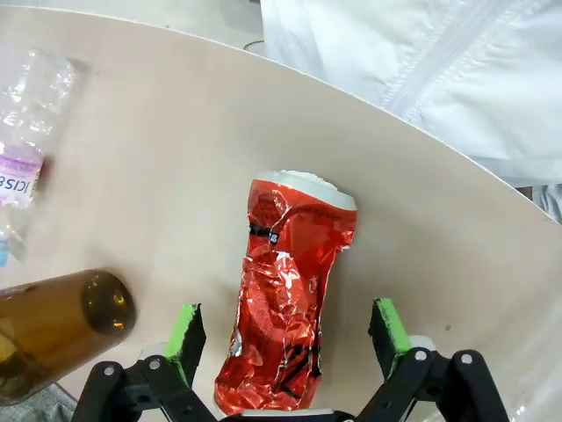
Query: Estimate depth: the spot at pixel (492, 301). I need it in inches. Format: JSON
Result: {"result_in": 6}
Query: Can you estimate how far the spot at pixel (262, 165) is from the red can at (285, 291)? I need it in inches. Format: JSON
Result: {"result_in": 3}
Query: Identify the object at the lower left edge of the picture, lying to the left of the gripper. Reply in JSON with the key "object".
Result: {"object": "brown bottle"}
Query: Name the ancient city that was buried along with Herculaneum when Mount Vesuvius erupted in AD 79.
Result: Pompeii
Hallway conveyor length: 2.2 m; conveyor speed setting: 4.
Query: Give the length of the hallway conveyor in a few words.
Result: 2.2 m
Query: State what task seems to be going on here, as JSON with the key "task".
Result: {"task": "picking up a crushed red can with a gripper"}
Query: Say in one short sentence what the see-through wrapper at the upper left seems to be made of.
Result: It seems to be made of thin, clear plastic.
